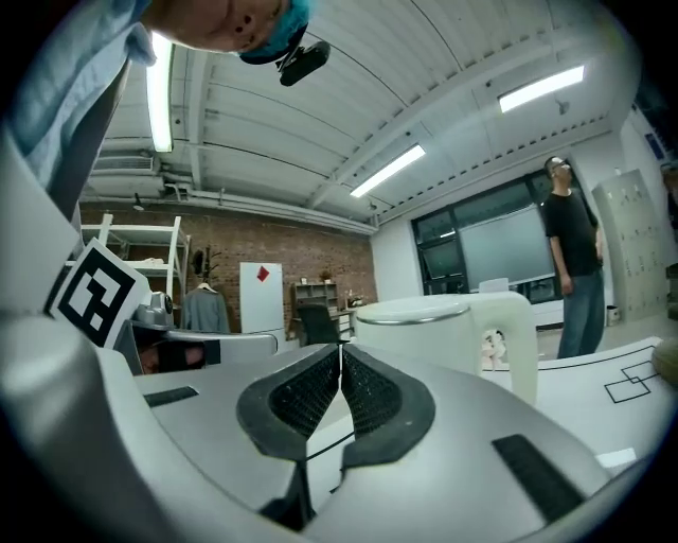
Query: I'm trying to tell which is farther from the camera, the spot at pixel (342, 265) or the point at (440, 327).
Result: The spot at pixel (342, 265)
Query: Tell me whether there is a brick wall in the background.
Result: Yes, there is a brick wall in the background.
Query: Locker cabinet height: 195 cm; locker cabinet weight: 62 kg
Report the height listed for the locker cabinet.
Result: The locker cabinet's listed height is 195 cm.
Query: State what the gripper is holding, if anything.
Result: Nothing; its fingertips are empty.
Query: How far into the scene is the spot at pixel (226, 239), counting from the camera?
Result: 2.11 m
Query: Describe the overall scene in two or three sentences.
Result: A wide fisheye view shows a gripper with dark, textured fingertips in front of a pale mug-like object with a handle on a white surface. One person leans in at the top left, and another in a dark T-shirt and jeans stands on the right. Behind them is a room with a brick wall, shelving, lockers and bright ceiling lights.
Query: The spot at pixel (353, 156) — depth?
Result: 1.91 m
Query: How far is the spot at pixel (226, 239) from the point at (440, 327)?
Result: 2.75 m
